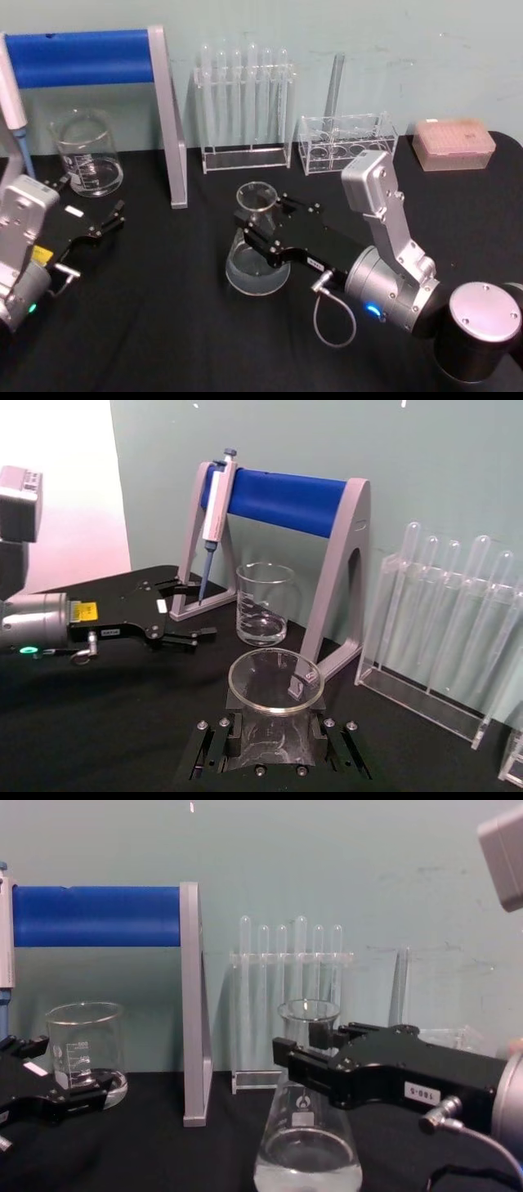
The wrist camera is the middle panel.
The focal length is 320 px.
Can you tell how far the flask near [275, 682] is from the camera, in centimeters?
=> 18 cm
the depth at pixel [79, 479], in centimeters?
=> 87 cm
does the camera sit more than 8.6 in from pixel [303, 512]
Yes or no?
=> yes
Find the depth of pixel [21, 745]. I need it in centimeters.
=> 34 cm
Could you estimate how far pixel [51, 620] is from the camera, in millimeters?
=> 301 mm
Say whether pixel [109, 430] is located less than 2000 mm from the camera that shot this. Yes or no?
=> yes
